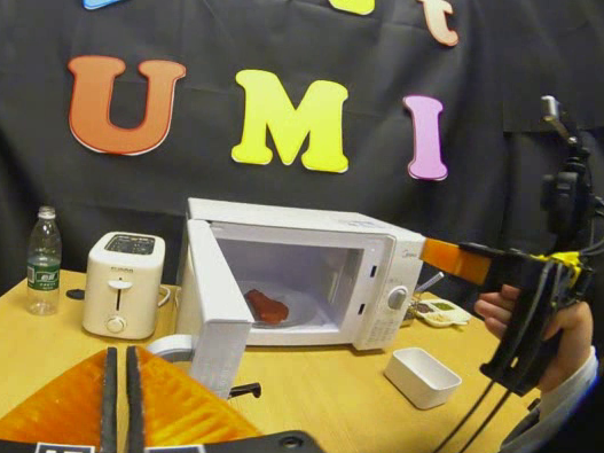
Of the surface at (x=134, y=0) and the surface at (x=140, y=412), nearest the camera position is the surface at (x=140, y=412).
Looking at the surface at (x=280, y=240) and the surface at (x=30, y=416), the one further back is the surface at (x=280, y=240).
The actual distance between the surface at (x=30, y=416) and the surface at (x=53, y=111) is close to 95.0 cm.
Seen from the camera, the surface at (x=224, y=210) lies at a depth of 63.2 cm.
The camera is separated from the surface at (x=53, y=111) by 73.2 cm.
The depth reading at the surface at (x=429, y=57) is 117.0 cm.
